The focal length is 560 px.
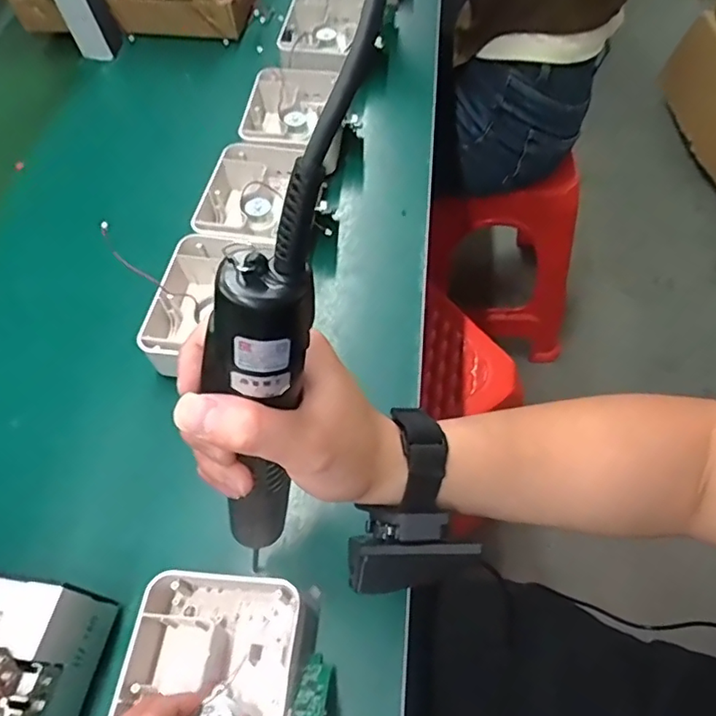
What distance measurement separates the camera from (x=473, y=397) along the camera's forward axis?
0.736 meters

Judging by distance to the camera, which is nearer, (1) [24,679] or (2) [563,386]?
(1) [24,679]

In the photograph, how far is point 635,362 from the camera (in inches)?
54.33

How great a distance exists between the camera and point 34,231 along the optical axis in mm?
591

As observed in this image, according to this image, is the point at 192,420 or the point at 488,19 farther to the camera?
the point at 488,19

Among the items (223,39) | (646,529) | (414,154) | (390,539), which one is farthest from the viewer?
(223,39)

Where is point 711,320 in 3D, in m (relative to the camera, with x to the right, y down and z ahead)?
(0.880, -0.093, 1.329)

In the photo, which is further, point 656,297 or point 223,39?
point 656,297

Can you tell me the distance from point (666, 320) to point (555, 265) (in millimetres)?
488

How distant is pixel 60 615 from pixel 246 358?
0.220m

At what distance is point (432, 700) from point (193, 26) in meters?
0.793

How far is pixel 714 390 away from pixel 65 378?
144.8cm

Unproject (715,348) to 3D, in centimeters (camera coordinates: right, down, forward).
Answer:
(89.5, -2.3, 133.1)

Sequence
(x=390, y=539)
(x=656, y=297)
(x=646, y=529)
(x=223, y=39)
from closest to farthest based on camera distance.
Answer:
(x=390, y=539) < (x=646, y=529) < (x=223, y=39) < (x=656, y=297)

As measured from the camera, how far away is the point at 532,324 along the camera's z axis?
120.6cm

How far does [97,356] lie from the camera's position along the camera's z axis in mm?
481

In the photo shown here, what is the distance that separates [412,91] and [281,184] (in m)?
0.224

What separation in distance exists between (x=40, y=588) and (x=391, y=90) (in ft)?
2.076

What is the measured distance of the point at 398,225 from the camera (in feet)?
1.883

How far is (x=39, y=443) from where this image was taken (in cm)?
45.1

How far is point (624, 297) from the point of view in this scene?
1374mm

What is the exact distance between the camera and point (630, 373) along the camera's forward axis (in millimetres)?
1369

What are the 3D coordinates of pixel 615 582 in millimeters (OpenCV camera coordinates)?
(250, 217, 510)
